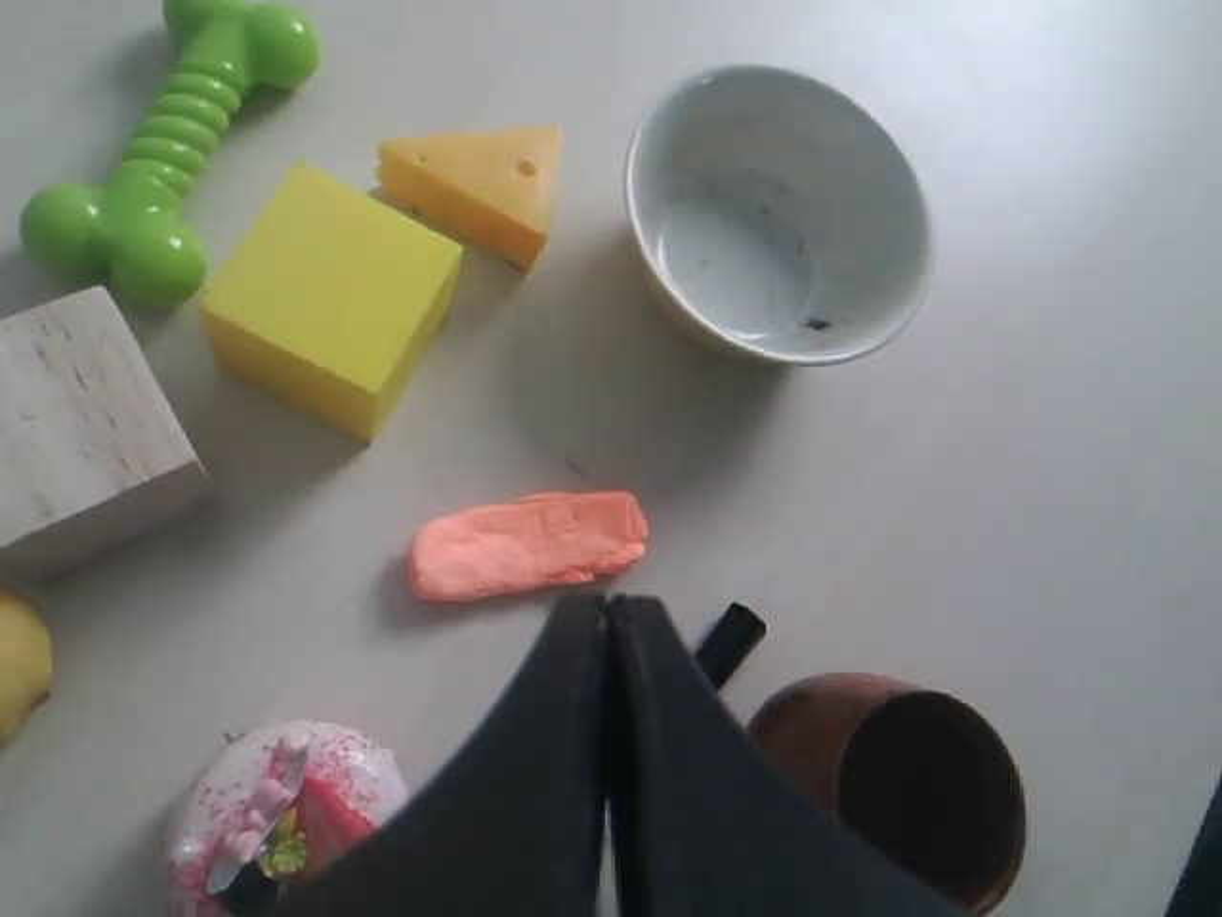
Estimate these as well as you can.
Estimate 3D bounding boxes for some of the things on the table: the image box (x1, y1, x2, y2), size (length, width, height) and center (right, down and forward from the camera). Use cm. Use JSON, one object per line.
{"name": "yellow cube", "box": [202, 164, 462, 441], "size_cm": [6.3, 6.2, 6.0], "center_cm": [-9.3, -4.7, 32.2]}
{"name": "white bowl", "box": [624, 65, 932, 365], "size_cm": [12.2, 11.6, 5.1], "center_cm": [6.0, -8.9, 38.0]}

